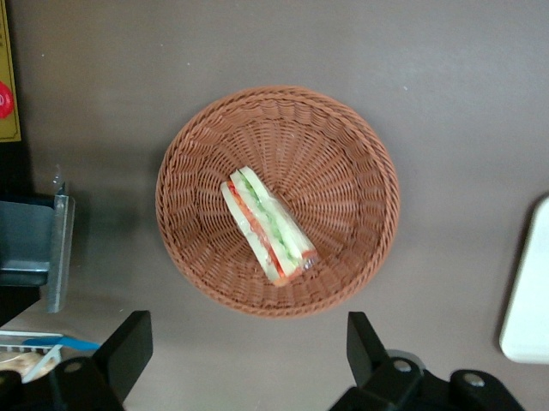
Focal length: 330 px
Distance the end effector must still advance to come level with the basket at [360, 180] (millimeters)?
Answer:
About 268 mm.
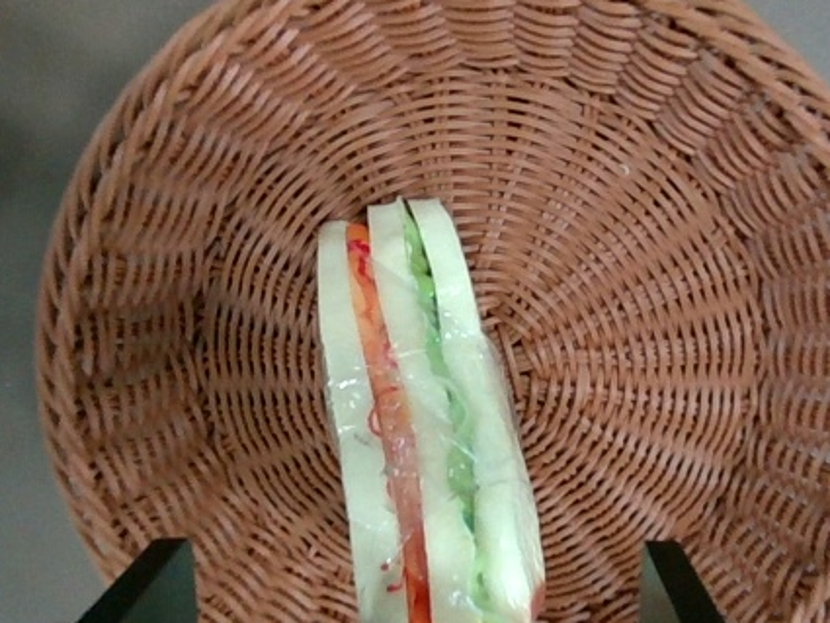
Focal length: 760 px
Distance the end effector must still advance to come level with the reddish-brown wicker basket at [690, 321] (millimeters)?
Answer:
About 122 mm.
